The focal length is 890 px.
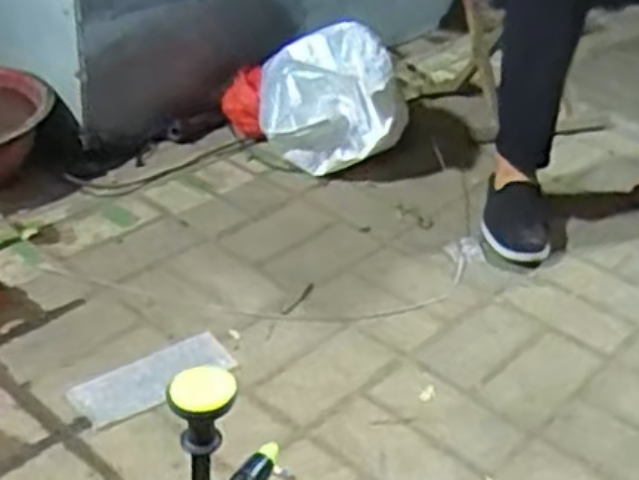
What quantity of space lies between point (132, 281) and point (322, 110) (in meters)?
0.455

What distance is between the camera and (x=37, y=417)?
1074mm

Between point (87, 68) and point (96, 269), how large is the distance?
389 mm

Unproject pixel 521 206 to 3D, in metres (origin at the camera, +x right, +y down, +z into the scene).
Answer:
(0.336, -0.057, 1.458)

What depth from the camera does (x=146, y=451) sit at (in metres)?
1.031

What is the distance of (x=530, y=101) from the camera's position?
1421mm

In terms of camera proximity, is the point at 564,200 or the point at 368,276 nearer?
the point at 368,276

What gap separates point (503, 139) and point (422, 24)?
790 mm

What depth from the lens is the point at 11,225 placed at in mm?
1385

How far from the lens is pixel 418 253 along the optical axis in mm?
1364

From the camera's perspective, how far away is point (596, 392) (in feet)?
3.741

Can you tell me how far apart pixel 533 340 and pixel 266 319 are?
0.370 metres

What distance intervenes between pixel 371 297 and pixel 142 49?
24.70 inches

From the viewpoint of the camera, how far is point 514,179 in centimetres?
144.2

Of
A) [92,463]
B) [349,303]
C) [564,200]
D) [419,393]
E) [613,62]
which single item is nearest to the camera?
[92,463]

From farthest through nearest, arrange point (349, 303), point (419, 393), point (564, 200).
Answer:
point (564, 200) → point (349, 303) → point (419, 393)

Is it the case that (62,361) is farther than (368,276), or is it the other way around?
(368,276)

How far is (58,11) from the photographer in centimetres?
145.2

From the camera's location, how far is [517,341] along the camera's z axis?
1219 millimetres

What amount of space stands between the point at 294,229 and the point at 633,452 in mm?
609

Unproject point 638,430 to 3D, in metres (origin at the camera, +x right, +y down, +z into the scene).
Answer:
(0.391, 0.233, 1.088)

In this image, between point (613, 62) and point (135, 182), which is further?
point (613, 62)

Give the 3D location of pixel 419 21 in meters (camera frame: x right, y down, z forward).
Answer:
(0.245, -0.532, 2.125)
